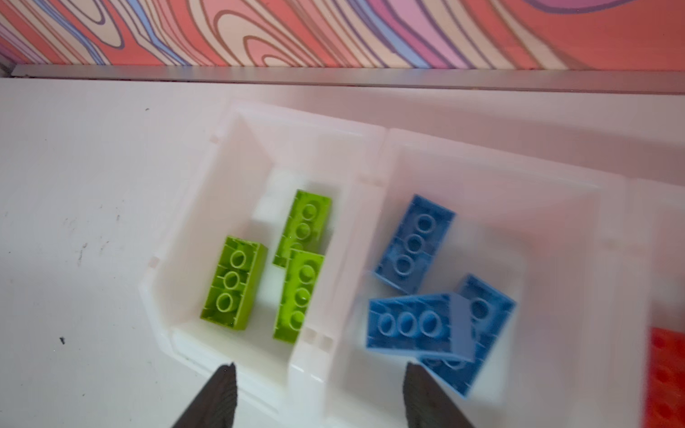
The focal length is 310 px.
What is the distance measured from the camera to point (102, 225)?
0.301m

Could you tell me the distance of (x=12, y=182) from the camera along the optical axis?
0.343m

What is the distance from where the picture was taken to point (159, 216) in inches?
11.55

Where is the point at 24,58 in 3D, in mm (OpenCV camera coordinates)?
(-501, -231, 431)

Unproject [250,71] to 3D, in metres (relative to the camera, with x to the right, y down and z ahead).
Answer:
(-0.114, -0.162, 0.358)

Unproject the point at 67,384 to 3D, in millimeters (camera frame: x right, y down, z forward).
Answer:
(-246, 143, 253)

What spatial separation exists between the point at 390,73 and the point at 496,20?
10.0cm

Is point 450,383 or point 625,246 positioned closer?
point 625,246

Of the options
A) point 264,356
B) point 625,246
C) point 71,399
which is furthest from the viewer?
point 71,399

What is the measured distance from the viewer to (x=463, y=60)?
1.006 ft

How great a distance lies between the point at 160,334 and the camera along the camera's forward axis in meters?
0.206

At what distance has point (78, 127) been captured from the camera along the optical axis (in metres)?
0.354

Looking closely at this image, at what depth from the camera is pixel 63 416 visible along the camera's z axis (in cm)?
24.5

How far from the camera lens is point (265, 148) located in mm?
258

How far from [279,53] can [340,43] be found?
7.4 cm

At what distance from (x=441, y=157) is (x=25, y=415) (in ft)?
1.317

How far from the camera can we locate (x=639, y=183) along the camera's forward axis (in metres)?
0.161

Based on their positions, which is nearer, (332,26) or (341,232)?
(341,232)

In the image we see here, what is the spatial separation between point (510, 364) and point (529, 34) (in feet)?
0.823

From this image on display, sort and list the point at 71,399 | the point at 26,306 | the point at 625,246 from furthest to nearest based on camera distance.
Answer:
the point at 26,306 → the point at 71,399 → the point at 625,246

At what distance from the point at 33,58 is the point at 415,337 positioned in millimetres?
647

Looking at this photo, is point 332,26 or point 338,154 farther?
point 332,26

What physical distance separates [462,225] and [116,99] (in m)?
0.419
